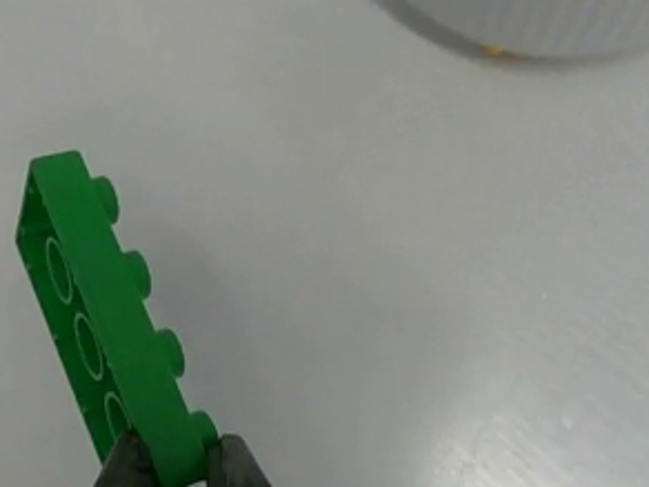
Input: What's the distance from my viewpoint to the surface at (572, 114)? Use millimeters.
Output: 317 mm
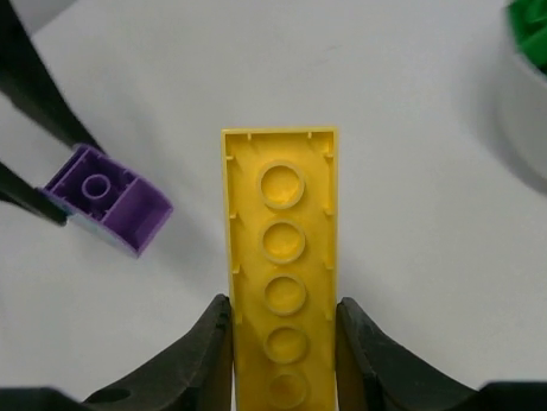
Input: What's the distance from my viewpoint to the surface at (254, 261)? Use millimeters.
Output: 137 mm
